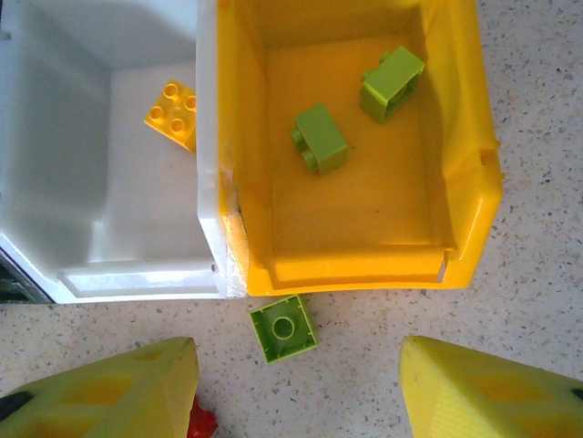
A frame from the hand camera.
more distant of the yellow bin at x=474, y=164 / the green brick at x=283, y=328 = The green brick
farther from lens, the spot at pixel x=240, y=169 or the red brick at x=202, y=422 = The red brick at x=202, y=422
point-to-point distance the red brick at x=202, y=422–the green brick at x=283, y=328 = 74 millimetres
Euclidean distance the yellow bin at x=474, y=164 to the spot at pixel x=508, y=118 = 104 millimetres
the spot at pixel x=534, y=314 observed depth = 208 millimetres
